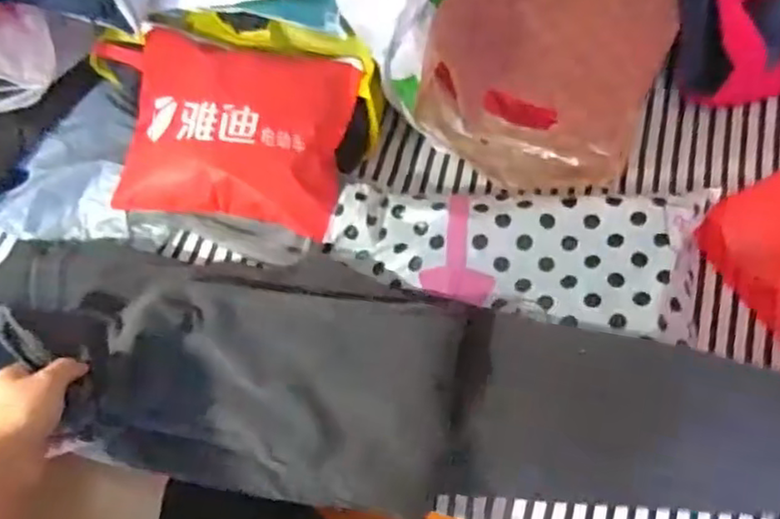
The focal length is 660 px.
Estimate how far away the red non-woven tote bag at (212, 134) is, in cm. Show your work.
Endpoints: (96, 51), (357, 94)
Real size ≈ 27.3 cm
Size in pixels = √((357 − 96)² + (94 − 51)²) = 265 px
Distance from the camera = focal length × real size / size in pixels = 660 × 27.3 / 265 = 68.0 cm
